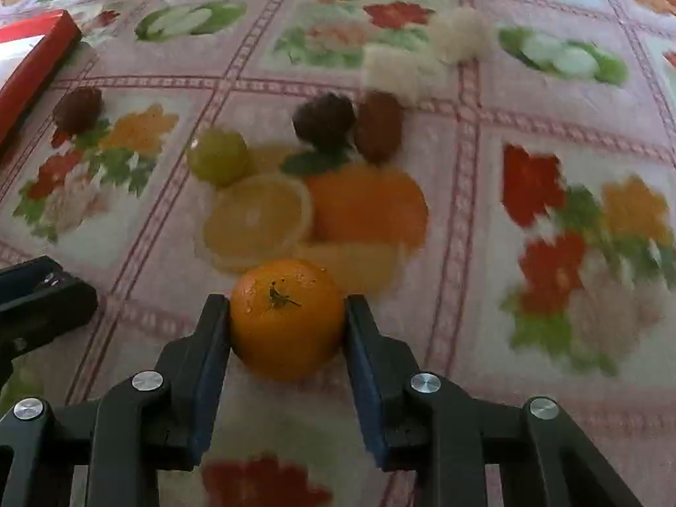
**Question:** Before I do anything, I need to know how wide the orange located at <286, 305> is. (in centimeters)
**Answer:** about 3.1cm

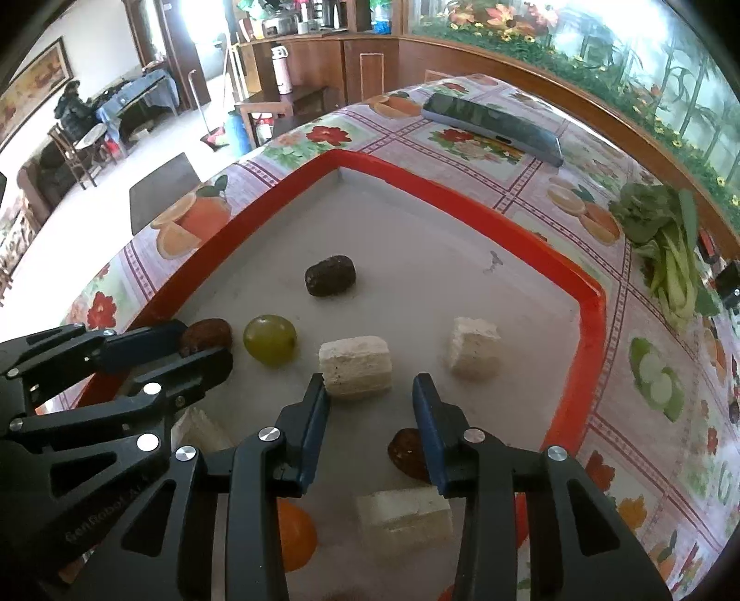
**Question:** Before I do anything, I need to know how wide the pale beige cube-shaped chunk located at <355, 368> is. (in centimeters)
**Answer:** about 2.8cm

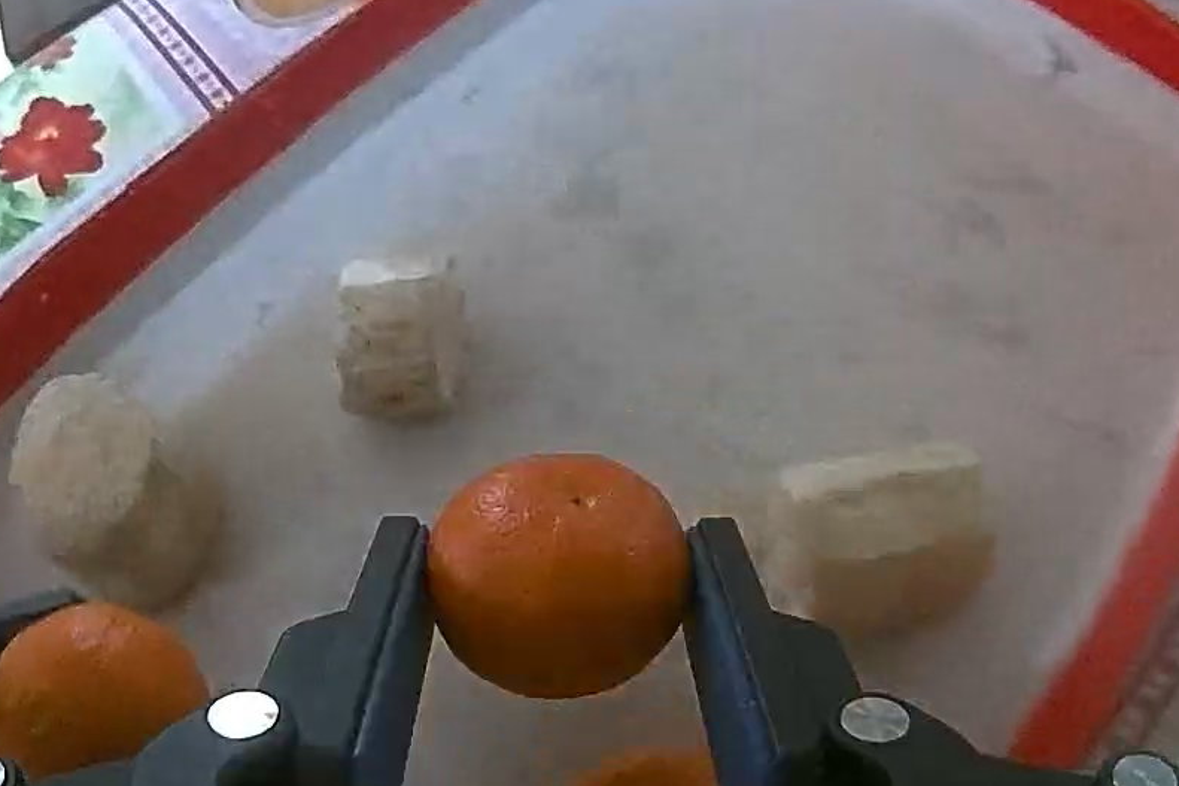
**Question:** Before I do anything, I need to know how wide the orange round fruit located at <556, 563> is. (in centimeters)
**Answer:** about 3.2cm

